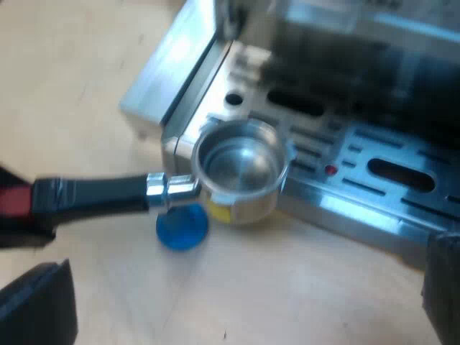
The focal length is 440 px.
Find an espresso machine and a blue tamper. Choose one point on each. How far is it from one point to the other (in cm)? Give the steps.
Espresso machine: pixel (359, 86), depth ~ 41.0 cm
Blue tamper: pixel (182, 226), depth ~ 40.1 cm
Difference across the image ~ 20.9 cm
Depth difference = 41.0 - 40.1 = 0.9 cm
Total distance = sqrt(difference across the image**2 + depth difference**2) = sqrt(20.9**2 + 0.9**2) = 20.9 cm
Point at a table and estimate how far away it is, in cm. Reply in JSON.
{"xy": [302, 287], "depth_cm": 39.6}
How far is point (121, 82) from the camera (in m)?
0.515
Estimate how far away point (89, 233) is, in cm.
44.1
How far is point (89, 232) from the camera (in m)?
0.441
